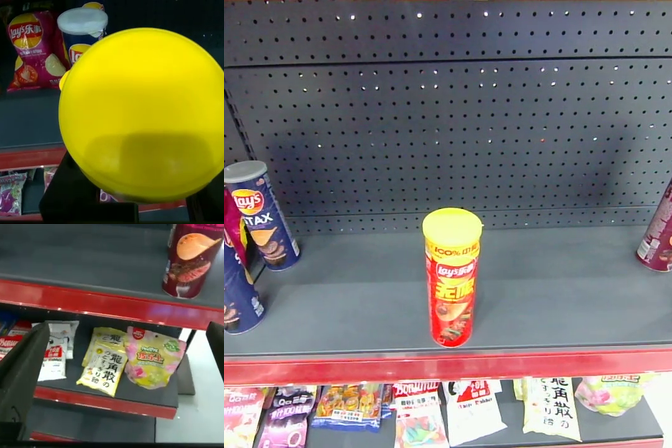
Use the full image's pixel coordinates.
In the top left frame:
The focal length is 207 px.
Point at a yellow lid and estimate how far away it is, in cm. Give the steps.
Pixel: (149, 112)
Edge pixels: (87, 177), (210, 54)
Size in pixels = √((210 − 87)² + (177 − 54)²) = 174 px
Actual size ≈ 6.3 cm
Depth = focal length × actual size / size in pixels = 207 × 6.3 / 174 = 7.5 cm
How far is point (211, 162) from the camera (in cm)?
6.6
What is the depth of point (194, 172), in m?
0.065
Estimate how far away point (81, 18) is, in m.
0.283
